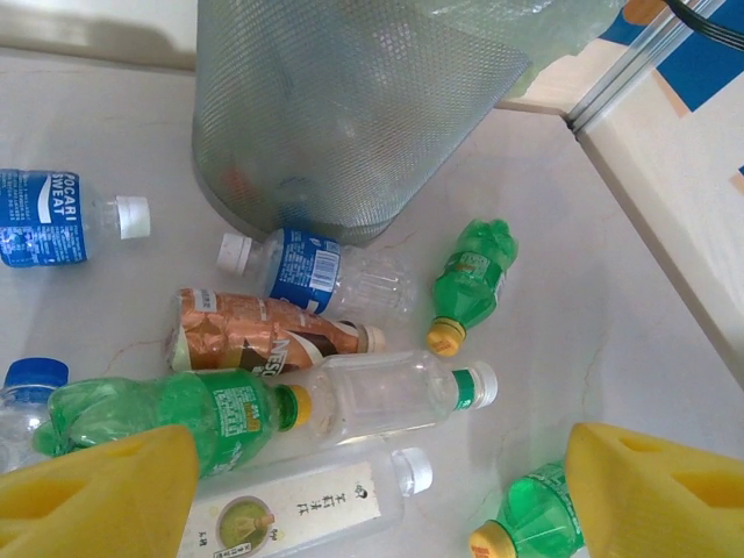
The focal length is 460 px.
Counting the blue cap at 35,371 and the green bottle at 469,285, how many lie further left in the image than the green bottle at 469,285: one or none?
one
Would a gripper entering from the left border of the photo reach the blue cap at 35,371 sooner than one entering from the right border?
yes
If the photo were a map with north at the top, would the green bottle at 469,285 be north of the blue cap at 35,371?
yes
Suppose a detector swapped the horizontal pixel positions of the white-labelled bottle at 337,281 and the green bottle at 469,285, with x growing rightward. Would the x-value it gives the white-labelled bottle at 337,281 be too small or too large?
too large
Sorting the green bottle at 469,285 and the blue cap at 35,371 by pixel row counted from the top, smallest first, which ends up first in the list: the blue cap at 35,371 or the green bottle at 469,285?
the green bottle
